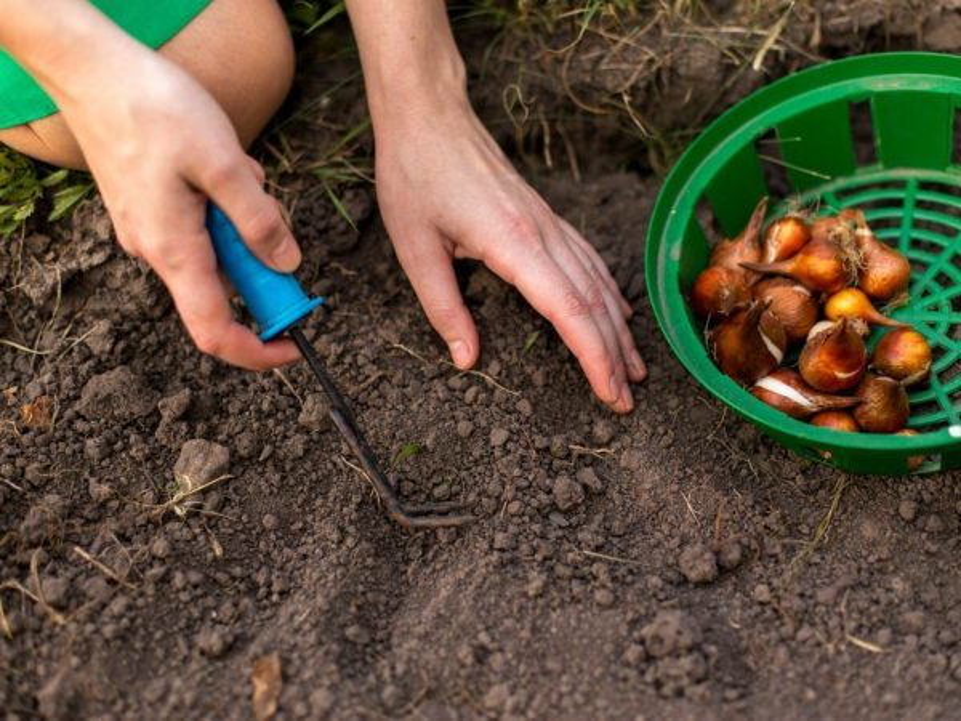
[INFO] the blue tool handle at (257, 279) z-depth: 0.75 m
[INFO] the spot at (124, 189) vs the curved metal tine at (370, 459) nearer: The spot at (124, 189)
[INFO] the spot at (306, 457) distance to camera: 0.87 m
